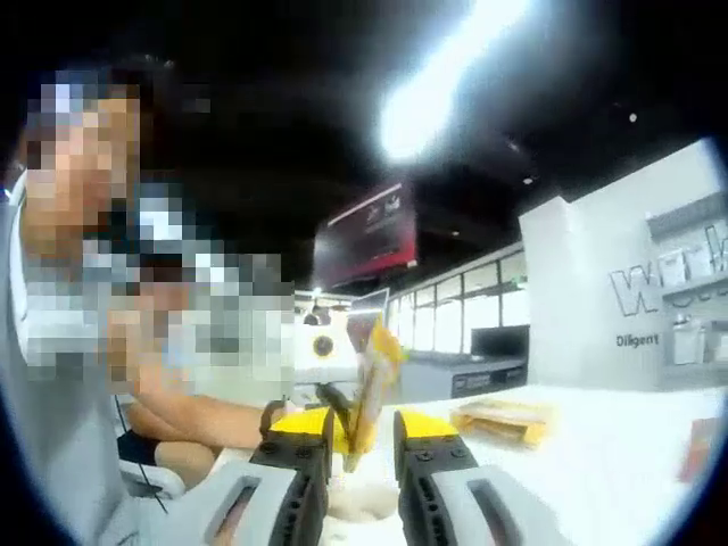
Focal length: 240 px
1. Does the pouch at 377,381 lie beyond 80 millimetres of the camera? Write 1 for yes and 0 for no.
1
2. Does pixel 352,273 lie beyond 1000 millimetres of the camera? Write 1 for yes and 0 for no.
0
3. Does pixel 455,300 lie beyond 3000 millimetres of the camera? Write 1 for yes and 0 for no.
1
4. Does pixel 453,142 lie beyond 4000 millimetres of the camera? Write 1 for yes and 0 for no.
0
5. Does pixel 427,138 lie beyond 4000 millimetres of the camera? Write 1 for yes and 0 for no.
0
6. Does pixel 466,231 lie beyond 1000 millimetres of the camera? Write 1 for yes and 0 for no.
1
